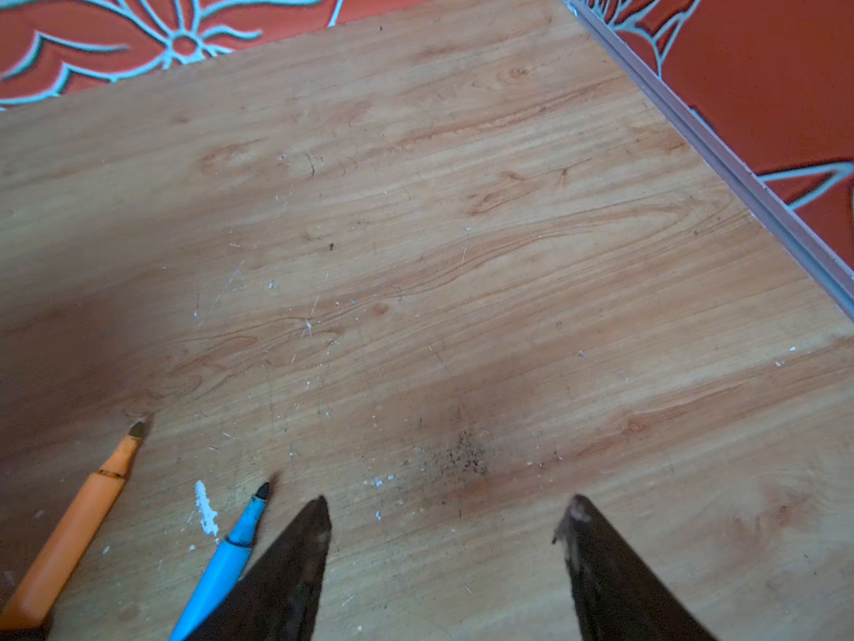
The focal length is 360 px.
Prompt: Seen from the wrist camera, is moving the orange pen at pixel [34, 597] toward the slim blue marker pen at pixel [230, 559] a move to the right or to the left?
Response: right

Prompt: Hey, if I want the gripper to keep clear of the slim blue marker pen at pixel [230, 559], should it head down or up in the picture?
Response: up

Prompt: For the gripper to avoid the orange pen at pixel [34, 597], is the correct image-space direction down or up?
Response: up

